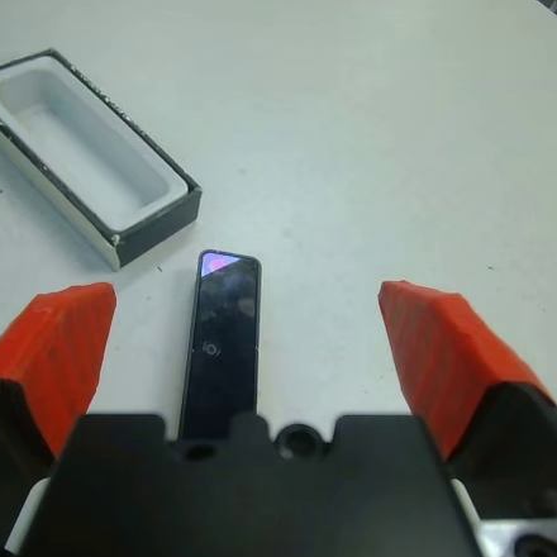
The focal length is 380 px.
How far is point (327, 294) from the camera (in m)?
0.181
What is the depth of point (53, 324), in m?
0.086
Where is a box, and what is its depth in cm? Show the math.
Location: (36, 168)
Edges: (1, 66), (167, 238)
Span in the image = sqrt((167 - 1)^2 + (238 - 66)^2) = 239 px
Physical span ≈ 10.5 cm
Depth = focal length * physical span / span in the image = 380 * 10.5 / 239 = 16.7 cm
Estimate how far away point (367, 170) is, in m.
0.221
